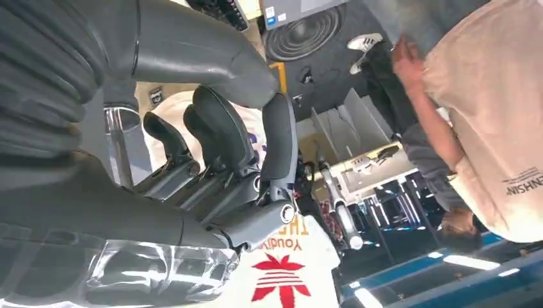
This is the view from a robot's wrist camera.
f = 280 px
**Guess how far the surface at <306, 204> is from the lens. Report lengths in m.**
About 1.97 m.

